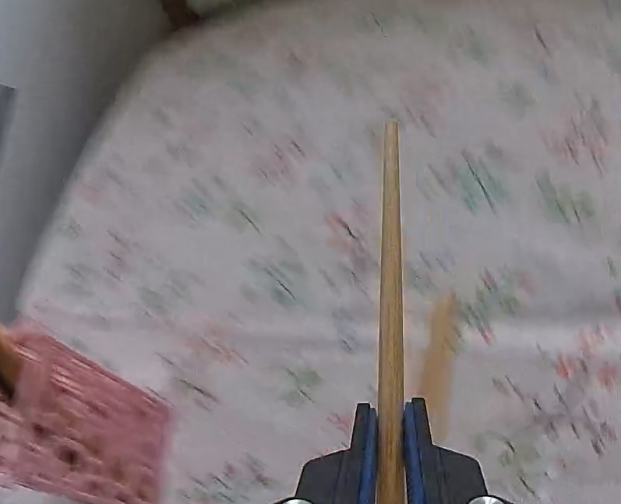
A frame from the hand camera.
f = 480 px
What's the distance from my viewpoint to point column 410, row 17?
36.9 cm
Point column 384, row 424 is how far from point column 410, row 17?
36.1 cm
How far is point column 518, row 434 from me, looking through this camera?
17.6 cm
Work out how far point column 518, row 434 is from point column 243, row 142.
28.3 cm
From point column 97, row 216, how far is point column 135, row 142?
8.5 cm
Where along the depth axis is point column 135, row 142, counting from the camera?
44.1 cm
Order point column 384, row 424 and point column 97, row 216 by distance to the camera: which is closest?
point column 384, row 424
How far away does point column 283, row 434 sit from the point where this was shot?
22.4 cm
